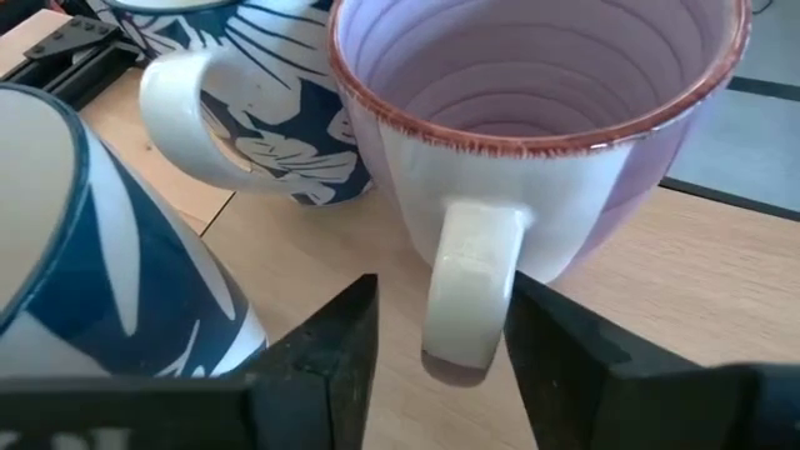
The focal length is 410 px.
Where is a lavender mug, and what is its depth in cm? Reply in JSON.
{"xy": [523, 100], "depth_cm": 14.0}
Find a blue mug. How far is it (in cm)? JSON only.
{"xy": [123, 304], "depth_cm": 8.0}
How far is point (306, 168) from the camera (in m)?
0.151
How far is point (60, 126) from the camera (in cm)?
8.3
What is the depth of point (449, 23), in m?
0.123
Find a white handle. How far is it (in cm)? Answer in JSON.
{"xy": [484, 226], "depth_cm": 8.1}
